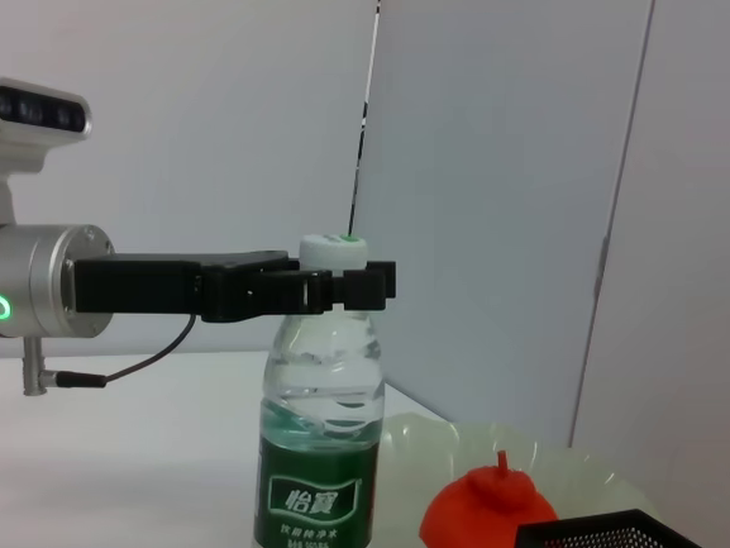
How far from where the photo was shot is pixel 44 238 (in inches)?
14.76

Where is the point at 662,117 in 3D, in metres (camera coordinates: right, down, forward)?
(0.213, -0.113, 0.553)

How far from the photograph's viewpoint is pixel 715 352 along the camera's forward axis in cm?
51.1

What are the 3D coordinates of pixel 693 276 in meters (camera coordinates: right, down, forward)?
(0.225, 0.002, 0.527)

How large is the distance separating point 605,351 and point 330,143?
43.6 cm

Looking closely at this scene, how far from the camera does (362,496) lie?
406mm

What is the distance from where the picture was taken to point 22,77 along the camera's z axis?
2.419 feet

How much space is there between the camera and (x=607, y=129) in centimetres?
59.6

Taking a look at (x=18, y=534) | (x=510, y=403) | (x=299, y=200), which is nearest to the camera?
(x=18, y=534)

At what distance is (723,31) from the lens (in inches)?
20.26

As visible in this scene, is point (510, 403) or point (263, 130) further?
point (263, 130)

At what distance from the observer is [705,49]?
1.725 feet

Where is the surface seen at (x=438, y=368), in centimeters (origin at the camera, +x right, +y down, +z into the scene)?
(7.4, 9.6, 77.6)

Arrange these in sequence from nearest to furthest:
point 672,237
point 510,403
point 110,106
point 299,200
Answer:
point 672,237 < point 510,403 < point 110,106 < point 299,200

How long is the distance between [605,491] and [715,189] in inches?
8.58

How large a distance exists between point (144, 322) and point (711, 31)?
613mm

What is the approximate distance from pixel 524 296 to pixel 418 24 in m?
0.336

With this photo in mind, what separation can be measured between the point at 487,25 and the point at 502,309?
0.879 feet

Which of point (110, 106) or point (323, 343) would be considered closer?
point (323, 343)

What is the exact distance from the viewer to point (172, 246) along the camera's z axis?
839mm

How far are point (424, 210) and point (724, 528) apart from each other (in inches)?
16.48

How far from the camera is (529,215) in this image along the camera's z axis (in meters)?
0.668

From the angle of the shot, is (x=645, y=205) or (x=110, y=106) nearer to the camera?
(x=645, y=205)
